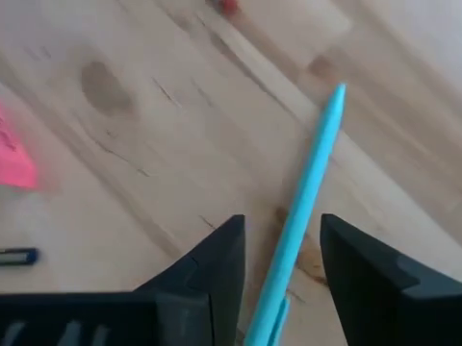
(1) my fingertips and the teal pen near (301, 203): how far apart? (in inches)
Solution: 0.9 inches
